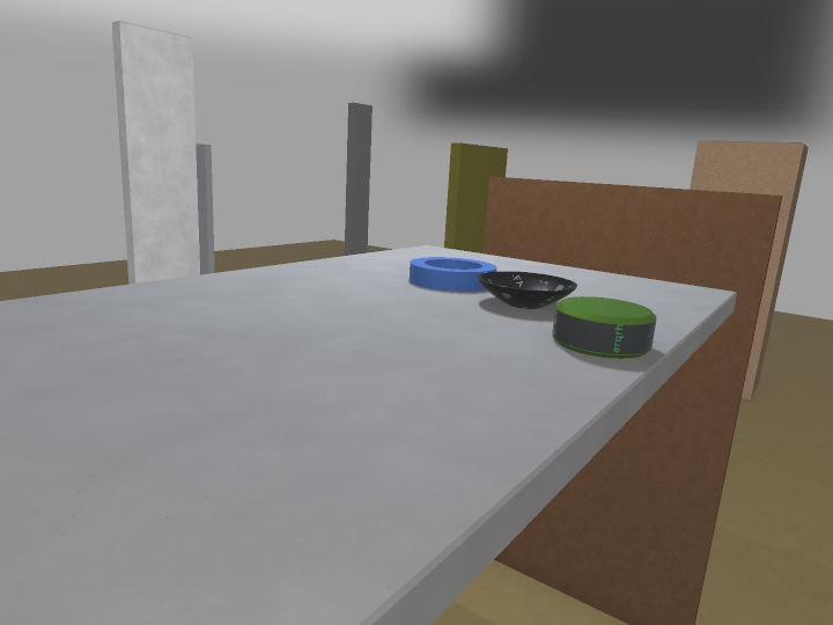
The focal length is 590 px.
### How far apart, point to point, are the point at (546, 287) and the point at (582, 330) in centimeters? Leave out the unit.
20.7

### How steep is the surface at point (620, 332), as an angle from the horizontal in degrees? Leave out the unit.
90

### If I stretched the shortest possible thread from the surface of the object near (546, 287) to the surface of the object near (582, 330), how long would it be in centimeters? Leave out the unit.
5.3

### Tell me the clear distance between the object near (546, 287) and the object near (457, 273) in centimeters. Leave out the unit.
2.0

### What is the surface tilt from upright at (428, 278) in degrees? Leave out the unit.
0

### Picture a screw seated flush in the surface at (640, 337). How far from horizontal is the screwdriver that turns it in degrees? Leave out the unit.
0

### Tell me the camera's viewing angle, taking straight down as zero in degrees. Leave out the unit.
76

